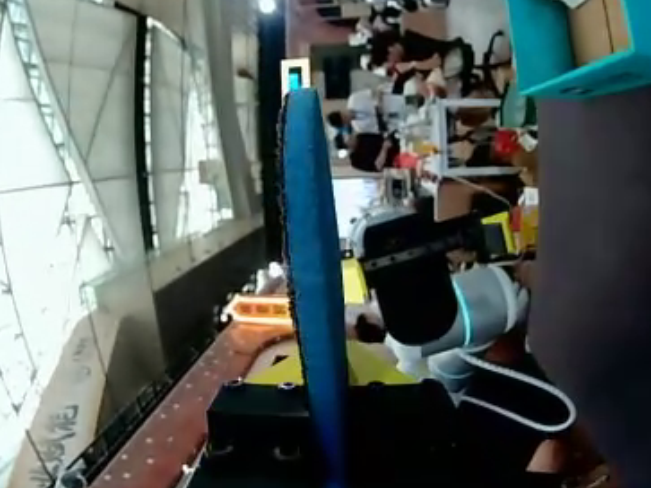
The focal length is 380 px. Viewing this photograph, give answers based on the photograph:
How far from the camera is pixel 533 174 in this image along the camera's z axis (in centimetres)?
195.8

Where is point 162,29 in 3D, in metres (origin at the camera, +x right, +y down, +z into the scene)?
(-2.650, -3.346, 4.921)

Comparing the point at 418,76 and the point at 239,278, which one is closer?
the point at 418,76

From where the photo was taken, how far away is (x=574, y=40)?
0.536 m

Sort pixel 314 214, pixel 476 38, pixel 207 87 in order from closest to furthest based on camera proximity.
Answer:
pixel 314 214
pixel 476 38
pixel 207 87

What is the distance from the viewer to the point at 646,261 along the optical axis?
424 mm

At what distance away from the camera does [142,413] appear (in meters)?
4.278

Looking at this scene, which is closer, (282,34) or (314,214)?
(314,214)

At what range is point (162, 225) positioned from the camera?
5438 millimetres

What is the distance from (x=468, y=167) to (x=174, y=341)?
186.33 inches

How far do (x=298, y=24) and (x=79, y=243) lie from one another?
16.223 feet

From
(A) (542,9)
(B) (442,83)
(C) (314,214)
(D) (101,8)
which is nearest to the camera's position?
(C) (314,214)

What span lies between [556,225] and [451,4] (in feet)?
14.547

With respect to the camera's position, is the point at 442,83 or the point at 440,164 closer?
the point at 440,164

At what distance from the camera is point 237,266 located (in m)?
6.681

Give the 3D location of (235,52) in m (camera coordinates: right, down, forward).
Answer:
(-1.570, -3.248, 5.780)

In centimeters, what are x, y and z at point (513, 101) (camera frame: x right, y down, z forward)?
(106.8, -78.6, 183.8)

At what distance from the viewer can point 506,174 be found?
2.490 meters

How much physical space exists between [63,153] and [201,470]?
4887 mm

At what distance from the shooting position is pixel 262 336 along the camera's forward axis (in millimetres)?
5069

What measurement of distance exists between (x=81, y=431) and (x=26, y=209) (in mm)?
2658

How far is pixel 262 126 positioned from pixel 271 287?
9.679 feet

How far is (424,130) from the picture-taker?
264.8 centimetres
